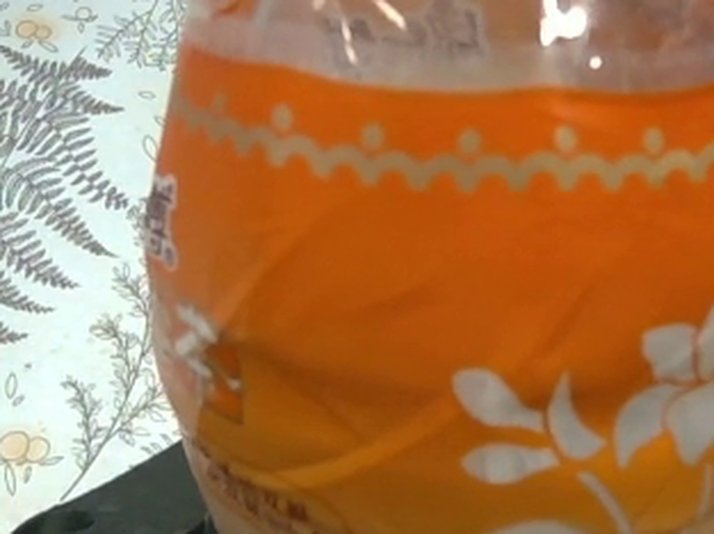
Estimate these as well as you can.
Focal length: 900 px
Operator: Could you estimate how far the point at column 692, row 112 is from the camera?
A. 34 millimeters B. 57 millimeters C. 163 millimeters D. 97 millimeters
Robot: B
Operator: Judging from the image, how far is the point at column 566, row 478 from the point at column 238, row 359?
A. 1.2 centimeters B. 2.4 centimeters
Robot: B
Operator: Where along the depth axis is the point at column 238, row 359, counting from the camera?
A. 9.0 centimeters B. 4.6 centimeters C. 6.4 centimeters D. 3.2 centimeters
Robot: C
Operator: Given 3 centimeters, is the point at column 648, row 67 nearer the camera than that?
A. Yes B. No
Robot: B
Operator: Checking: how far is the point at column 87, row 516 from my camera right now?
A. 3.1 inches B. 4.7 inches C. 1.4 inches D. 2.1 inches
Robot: A
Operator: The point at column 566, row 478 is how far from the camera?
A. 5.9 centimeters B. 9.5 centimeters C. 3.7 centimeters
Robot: A
